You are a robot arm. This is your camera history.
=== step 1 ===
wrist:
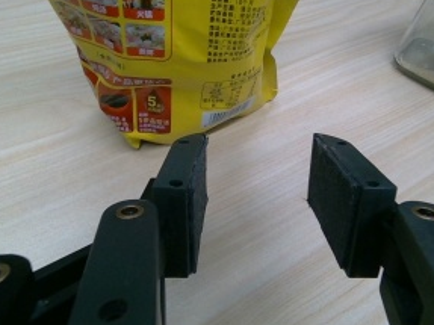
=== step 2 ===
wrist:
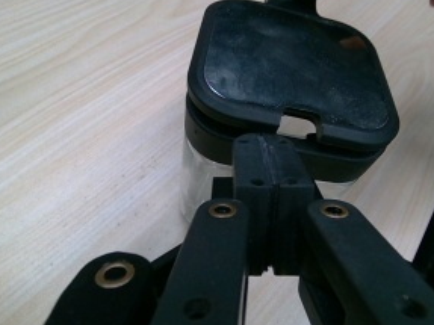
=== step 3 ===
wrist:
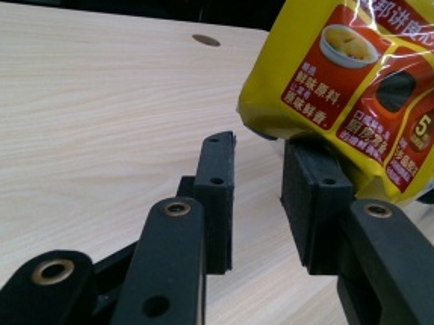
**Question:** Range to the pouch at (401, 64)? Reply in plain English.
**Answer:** The pouch at (401, 64) sits about 9.0 cm away.

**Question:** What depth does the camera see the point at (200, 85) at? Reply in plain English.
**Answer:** Maybe 40.5 cm.

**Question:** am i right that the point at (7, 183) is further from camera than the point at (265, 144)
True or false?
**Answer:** False

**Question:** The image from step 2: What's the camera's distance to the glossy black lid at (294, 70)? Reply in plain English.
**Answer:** The glossy black lid at (294, 70) sits about 12.4 cm away.

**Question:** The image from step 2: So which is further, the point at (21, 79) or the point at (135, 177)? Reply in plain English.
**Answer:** The point at (21, 79) lies farther out.

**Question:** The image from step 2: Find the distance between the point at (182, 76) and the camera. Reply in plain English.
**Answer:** I'd say 23.7 cm.

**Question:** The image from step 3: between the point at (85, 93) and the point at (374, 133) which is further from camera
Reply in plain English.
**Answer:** I'd go with the point at (85, 93).

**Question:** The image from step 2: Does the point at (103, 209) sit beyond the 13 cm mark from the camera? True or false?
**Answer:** True

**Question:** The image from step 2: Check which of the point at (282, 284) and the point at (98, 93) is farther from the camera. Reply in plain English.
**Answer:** I think the point at (98, 93).

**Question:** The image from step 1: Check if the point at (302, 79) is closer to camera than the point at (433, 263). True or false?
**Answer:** False

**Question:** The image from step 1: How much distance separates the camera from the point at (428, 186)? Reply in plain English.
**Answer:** Its depth is about 18.0 cm.

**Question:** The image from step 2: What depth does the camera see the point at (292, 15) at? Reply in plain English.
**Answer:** Roughly 14.4 cm.

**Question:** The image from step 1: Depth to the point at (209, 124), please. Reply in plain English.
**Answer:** 17.4 cm, roughly.

